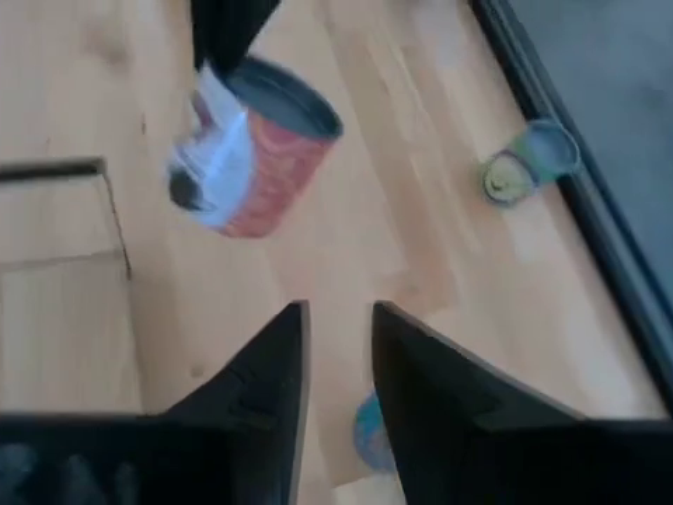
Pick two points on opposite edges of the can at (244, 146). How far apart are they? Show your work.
Actual size: about 5.4 cm
Opposite edges: (192, 110), (303, 187)
Size in pixels = sqrt((303 - 192)^2 + (187 - 110)^2) = 135 px
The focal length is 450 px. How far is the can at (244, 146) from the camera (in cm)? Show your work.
Distance from the camera = focal length * actual size / size in pixels = 450 * 5.4 / 135 = 18.0 cm
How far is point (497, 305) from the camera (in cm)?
48.4
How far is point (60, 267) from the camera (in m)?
0.34
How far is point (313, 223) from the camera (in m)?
0.47
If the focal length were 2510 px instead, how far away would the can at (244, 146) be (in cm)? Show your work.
Distance from the camera = focal length * actual size / size in pixels = 2510 * 5.4 / 135 = 100.4 cm
